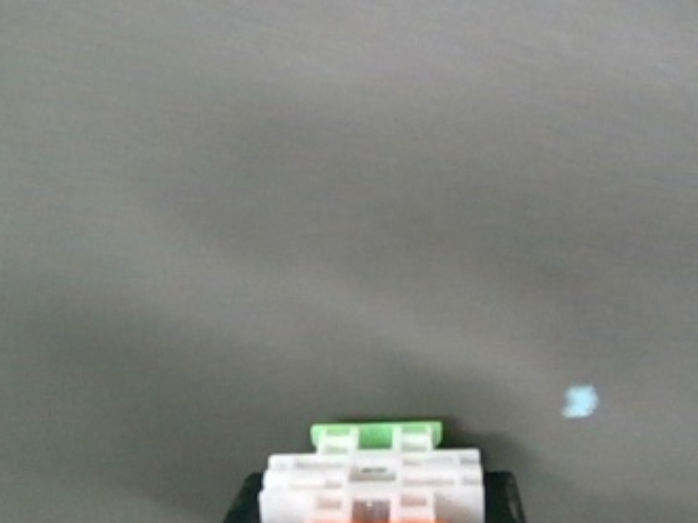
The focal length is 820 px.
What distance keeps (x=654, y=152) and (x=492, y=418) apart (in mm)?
57

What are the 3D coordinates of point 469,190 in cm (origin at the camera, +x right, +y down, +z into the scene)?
(2.0, -1.2, 13.3)

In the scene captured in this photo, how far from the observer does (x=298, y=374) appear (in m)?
0.15

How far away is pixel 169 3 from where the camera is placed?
0.427 feet

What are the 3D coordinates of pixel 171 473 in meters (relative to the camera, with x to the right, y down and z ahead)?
(-0.035, 0.042, 0.167)

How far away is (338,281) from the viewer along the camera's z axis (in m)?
0.14

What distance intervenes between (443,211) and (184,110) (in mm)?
46

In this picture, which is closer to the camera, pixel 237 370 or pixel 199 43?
pixel 199 43

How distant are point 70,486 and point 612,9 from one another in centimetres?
13.7

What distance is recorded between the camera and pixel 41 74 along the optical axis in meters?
0.14

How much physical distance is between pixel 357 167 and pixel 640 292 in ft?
0.17

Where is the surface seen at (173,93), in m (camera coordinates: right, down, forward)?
(-0.028, -0.027, 0.136)

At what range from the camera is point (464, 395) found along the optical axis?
0.489 feet

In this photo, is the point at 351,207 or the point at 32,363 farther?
the point at 32,363

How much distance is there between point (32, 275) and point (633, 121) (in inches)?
4.26

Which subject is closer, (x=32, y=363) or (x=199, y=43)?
(x=199, y=43)

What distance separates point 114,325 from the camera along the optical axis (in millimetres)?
155

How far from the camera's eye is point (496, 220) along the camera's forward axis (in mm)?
134

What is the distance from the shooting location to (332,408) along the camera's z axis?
155mm

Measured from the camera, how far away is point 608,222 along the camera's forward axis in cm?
13.1
